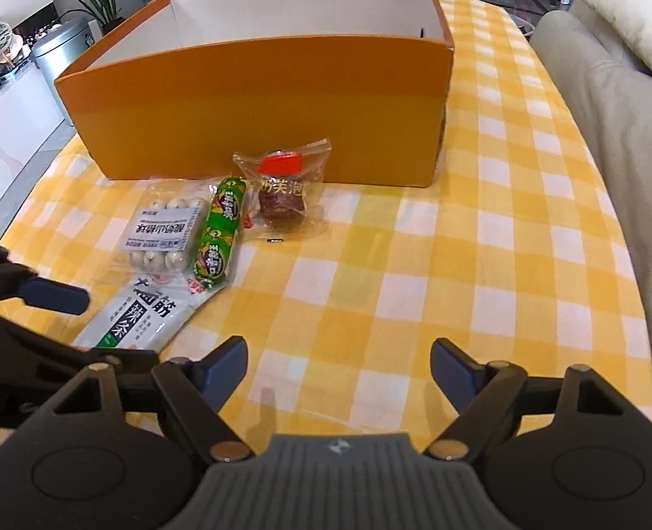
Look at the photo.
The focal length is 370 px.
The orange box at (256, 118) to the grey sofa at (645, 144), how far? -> 0.488m
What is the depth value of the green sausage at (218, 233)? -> 0.226m
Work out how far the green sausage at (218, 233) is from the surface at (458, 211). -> 0.160m
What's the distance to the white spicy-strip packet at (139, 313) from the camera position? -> 0.212m
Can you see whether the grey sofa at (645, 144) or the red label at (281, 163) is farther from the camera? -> the grey sofa
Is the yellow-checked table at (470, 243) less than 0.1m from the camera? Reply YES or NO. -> NO
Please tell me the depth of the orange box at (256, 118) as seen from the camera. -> 0.228m
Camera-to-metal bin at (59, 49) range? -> 0.898m
